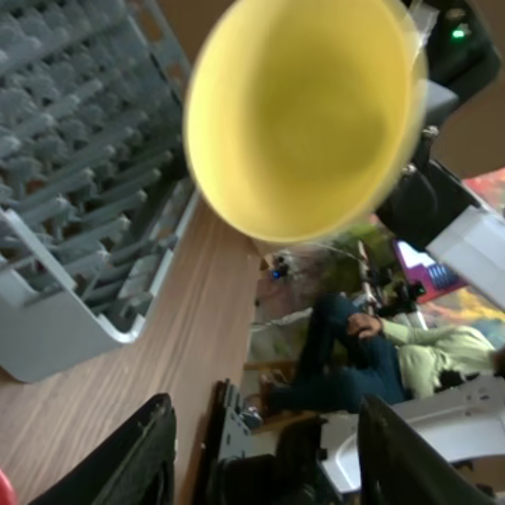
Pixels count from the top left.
Input: Which way should I jog the tool to line it up with the dishwasher rack seen at x=3, y=103, left or right?
Output: Left.
Input: Looking at the wrist camera feed, what's the up/down separation between the dishwasher rack seen at x=3, y=103 and the gripper's pointing line?
Output: 1.4 cm up.
Input: Along the line the hand is pointing, how far ahead of the fingertips does the dishwasher rack seen at x=3, y=103 lie?
Output: 36.3 cm.
